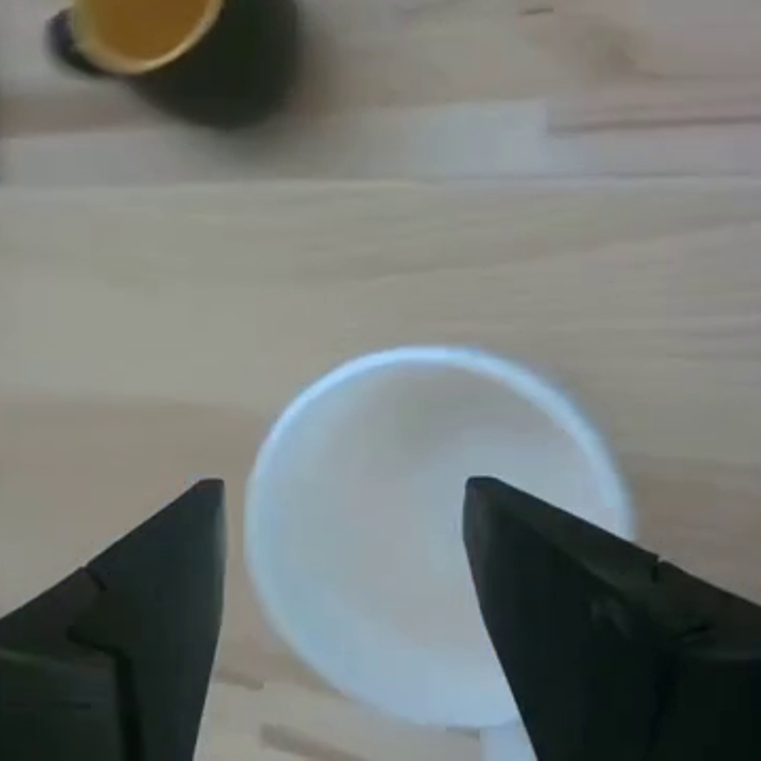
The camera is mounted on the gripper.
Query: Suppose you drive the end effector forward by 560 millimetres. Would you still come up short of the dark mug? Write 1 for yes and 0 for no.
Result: 0
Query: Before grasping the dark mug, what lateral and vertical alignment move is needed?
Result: The sideways and vertical offset from the gripper's axis to the dark mug is 49 millimetres left and 88 millimetres up.
